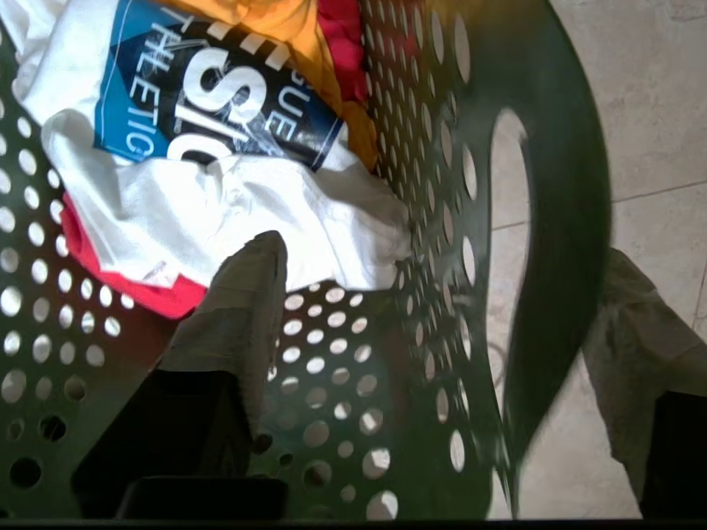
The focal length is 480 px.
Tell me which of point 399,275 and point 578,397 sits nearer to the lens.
point 399,275

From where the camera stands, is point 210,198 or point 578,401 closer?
point 210,198

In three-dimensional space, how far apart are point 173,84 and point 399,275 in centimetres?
18.4 centimeters

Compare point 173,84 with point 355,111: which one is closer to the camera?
point 173,84

